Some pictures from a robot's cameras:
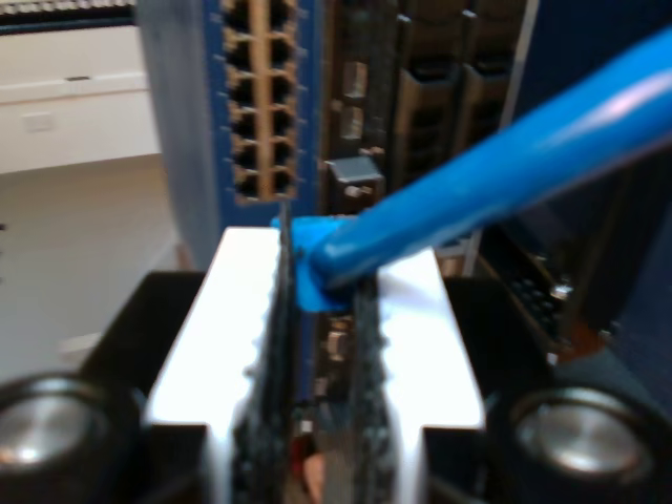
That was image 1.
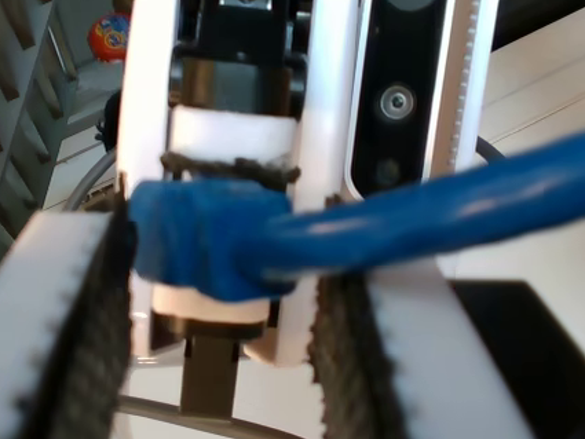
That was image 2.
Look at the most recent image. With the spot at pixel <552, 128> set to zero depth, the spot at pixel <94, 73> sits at two thousand eight hundred seventeen millimetres.
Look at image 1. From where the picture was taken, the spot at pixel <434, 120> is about two hundred seventy-two millimetres away.
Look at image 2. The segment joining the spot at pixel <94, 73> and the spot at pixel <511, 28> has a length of three thousand two hundred twenty-eight millimetres.
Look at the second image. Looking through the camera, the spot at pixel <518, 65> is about one thousand seven hundred seventy-six millimetres away.
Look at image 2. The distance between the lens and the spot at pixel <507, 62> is one thousand seven hundred seventy-five millimetres.
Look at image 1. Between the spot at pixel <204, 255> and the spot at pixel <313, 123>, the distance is one hundred twenty-three millimetres.
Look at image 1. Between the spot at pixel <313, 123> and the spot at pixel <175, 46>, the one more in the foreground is the spot at pixel <313, 123>.
